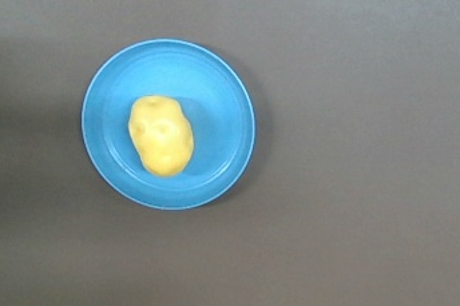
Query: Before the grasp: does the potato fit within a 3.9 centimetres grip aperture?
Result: no
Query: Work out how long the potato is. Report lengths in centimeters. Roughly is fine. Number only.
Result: 9
